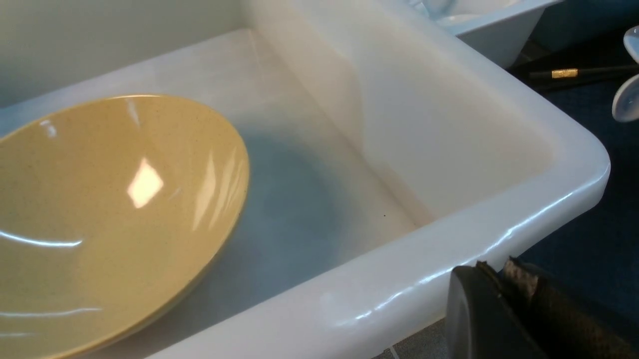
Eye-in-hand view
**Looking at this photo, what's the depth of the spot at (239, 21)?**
579 mm

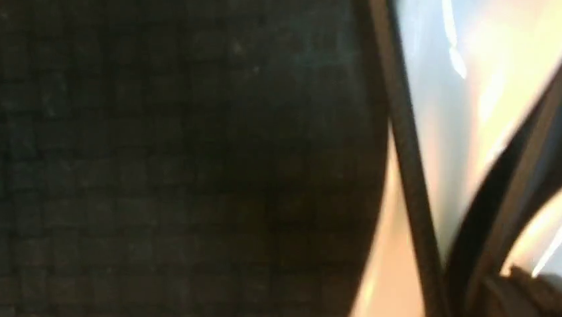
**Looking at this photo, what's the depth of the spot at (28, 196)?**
173 mm

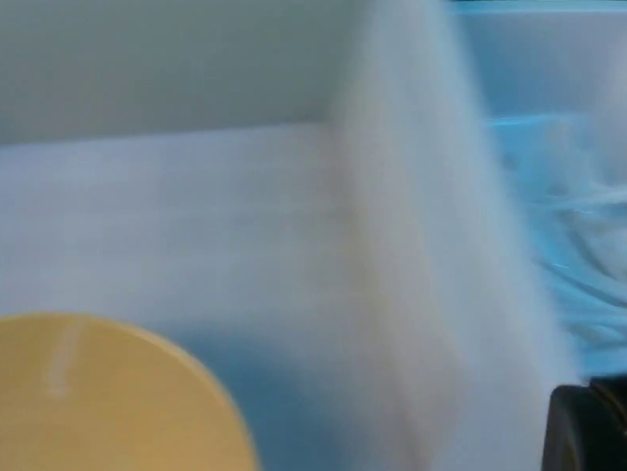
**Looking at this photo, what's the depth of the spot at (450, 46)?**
415 mm

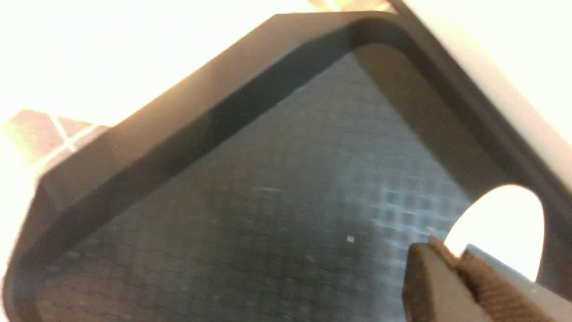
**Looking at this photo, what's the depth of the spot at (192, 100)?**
247 mm

